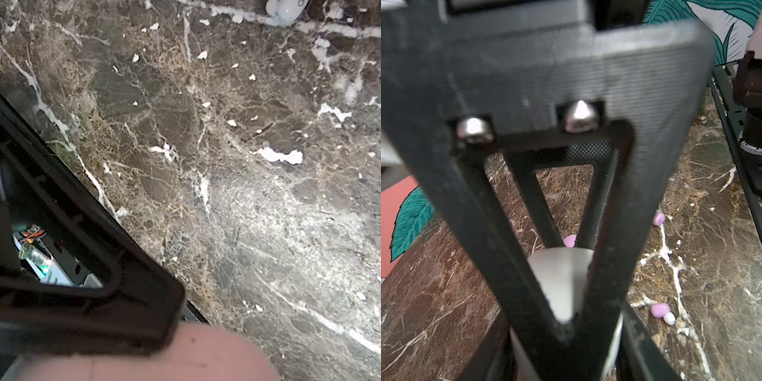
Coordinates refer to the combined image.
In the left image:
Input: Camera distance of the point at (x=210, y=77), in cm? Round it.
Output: About 33 cm.
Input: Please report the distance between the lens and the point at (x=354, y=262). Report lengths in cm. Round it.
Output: About 29 cm.
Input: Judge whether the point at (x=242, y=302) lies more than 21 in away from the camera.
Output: No.
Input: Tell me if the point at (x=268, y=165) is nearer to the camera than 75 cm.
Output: Yes.
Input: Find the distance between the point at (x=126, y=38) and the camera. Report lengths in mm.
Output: About 373 mm.
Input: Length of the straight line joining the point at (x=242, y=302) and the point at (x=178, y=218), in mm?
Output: About 79 mm.
